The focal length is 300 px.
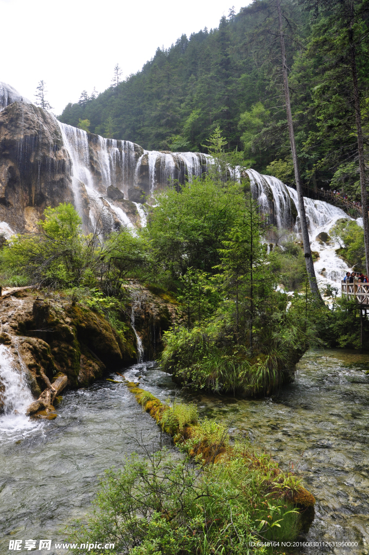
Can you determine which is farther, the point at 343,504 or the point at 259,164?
the point at 259,164

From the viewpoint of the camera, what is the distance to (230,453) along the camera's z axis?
3.81 meters

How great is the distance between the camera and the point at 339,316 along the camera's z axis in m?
13.0

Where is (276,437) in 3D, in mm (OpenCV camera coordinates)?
(1553, 2707, 5031)

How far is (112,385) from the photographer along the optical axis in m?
8.12

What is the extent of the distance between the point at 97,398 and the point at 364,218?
35.9 ft

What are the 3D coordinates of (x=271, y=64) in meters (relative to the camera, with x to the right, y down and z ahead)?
(5.87, -14.45, 20.22)

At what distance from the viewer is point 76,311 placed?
8.61m

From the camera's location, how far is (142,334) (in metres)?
10.9

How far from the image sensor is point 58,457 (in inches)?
179

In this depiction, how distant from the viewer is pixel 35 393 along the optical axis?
621cm

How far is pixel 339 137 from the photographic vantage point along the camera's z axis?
12.7m

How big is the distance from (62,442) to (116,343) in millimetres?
4292

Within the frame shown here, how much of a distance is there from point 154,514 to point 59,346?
6.09m

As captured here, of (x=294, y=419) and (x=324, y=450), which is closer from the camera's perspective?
(x=324, y=450)

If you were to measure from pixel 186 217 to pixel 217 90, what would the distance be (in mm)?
42096

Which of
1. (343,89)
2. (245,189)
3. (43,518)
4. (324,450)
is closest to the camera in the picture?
(43,518)

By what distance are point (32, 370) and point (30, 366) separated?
101 millimetres

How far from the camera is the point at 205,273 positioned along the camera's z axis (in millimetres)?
9055

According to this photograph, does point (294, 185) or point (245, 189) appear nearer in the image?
point (245, 189)

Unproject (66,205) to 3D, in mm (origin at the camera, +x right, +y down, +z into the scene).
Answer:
(-5334, -3250, 13469)

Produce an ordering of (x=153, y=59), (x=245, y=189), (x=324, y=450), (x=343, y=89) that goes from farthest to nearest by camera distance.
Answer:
1. (x=153, y=59)
2. (x=245, y=189)
3. (x=343, y=89)
4. (x=324, y=450)

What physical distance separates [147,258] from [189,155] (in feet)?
75.8
